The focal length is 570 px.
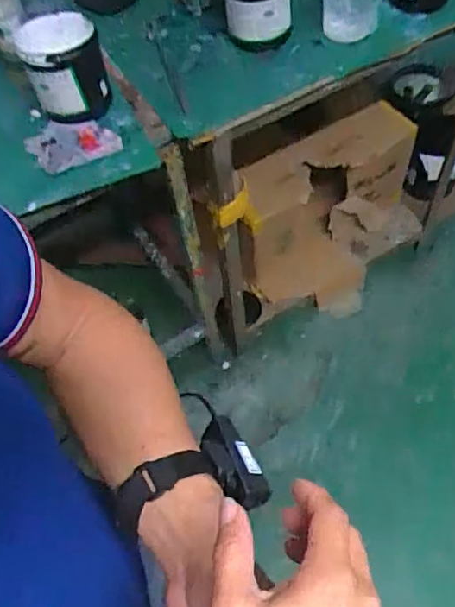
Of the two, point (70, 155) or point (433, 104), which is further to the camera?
point (433, 104)

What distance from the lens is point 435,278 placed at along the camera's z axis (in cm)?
177.7

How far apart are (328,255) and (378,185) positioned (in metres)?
0.26

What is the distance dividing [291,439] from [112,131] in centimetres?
93.6

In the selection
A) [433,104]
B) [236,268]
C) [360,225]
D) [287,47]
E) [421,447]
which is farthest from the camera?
[433,104]

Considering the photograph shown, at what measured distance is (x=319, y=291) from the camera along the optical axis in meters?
1.74

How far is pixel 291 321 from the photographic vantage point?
167.9 cm

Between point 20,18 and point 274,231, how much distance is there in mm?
762

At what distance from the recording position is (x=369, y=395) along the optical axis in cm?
156.8

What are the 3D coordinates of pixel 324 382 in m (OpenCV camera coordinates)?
(0.278, 0.227, 1.601)

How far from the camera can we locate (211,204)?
1133 mm

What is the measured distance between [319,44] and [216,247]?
439 mm

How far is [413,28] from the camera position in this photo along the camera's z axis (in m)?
1.09

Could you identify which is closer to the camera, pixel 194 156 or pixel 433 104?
pixel 194 156

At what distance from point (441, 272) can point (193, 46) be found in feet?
3.53

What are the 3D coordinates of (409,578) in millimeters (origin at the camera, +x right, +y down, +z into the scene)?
(438, 661, 1291)

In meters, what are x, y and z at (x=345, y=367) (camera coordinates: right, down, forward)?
(0.346, 0.187, 1.626)

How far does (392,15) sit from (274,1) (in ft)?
0.76

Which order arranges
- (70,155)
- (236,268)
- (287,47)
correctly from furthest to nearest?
(236,268) > (287,47) > (70,155)

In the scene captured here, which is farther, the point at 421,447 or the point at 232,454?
the point at 421,447

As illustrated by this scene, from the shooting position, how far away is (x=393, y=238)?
1.84 m

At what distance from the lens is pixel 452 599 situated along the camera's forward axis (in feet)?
4.18

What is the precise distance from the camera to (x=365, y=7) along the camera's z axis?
3.411ft
